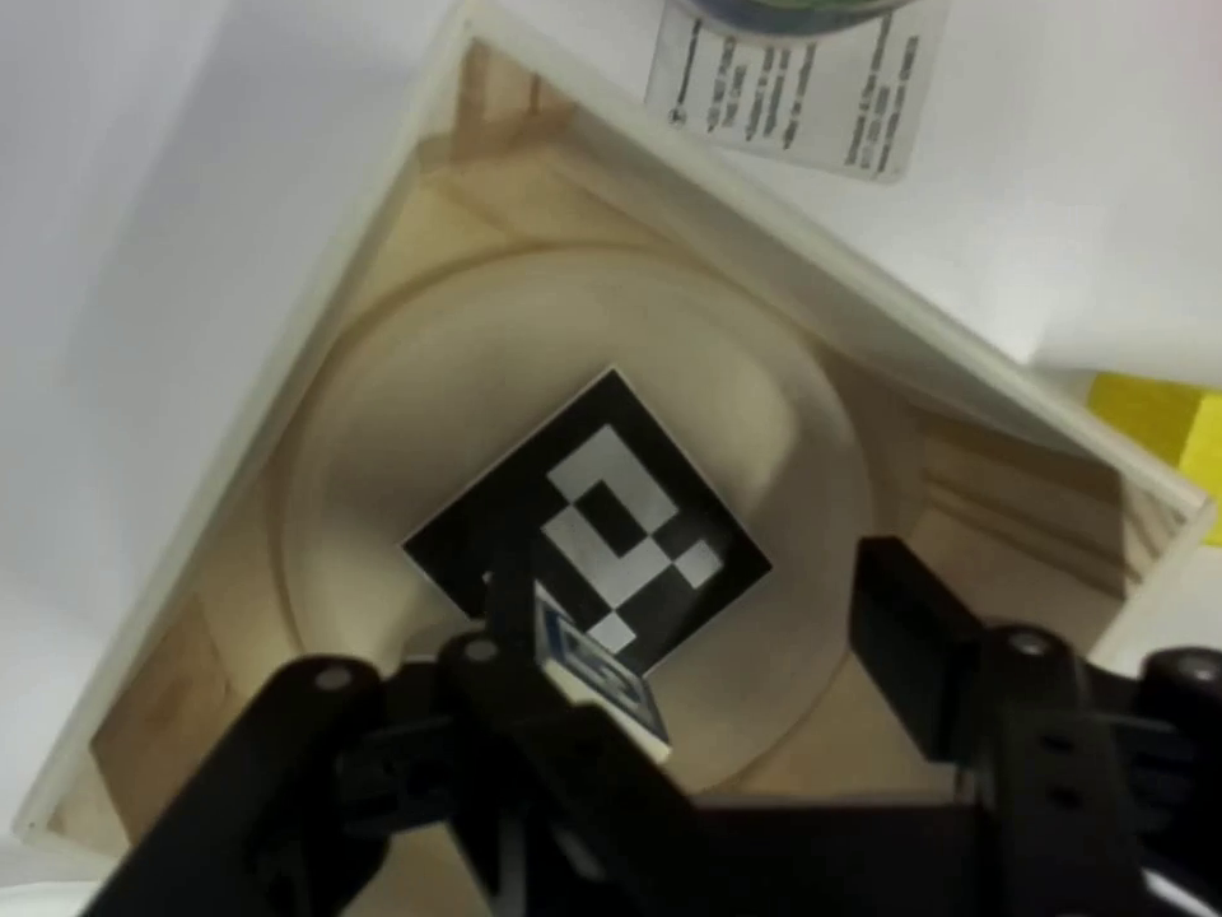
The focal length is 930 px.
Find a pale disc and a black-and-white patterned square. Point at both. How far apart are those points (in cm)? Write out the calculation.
Pale disc: pixel (460, 367), depth ≈ 17.1 cm
Black-and-white patterned square: pixel (647, 552), depth ≈ 18.1 cm
Offset in the image plane ≈ 5.0 cm
Depth offset = 18.1 - 17.1 = 1.0 cm
Straight-line distance = √(offset in the image plane² + depth offset²) = √(5.0² + 1.0²) = 5.1 cm
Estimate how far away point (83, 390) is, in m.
0.172
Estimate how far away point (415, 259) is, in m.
0.165
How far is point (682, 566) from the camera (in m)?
0.183
